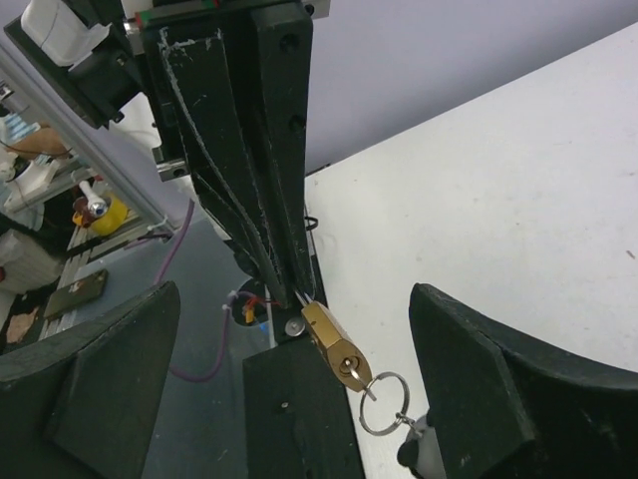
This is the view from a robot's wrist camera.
Input: Depth to the surface at (450, 178), please. A rough figure will do.
Output: 66 centimetres
Input: Camera-wise, the surface at (603, 125) or the surface at (142, 446), which is closer?
Output: the surface at (142, 446)
Input: Estimate the distance between the camera and the surface at (5, 188). A rough figure will do.
Output: 127 centimetres
Input: how far away is the surface at (314, 388) from the camera in this shot
A rough figure will do.
Output: 52 centimetres
Input: Less than 30 centimetres from the camera: is that where the surface at (184, 419) is?
Output: no
Input: What distance separates the surface at (145, 373) from the camera? A rough figure will do.
Output: 11 centimetres
Input: Next, the distance between the surface at (184, 419) and the surface at (5, 188). A rough figure will do.
Output: 112 centimetres
